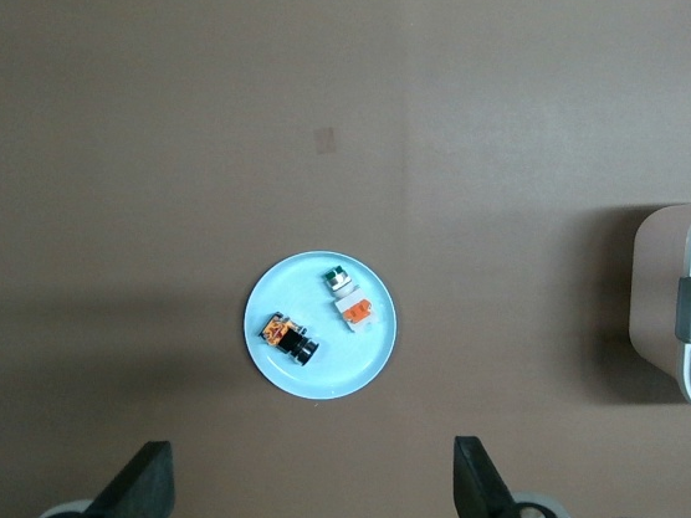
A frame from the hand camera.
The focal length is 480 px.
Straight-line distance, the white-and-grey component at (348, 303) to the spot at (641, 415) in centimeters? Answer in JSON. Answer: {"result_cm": 41.5}
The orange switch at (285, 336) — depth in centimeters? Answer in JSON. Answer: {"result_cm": 57.5}
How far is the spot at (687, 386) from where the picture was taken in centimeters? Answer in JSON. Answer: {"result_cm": 45.9}
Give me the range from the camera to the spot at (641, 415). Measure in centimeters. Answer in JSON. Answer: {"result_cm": 61.7}
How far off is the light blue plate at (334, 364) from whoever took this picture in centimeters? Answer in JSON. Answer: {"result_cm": 60.2}
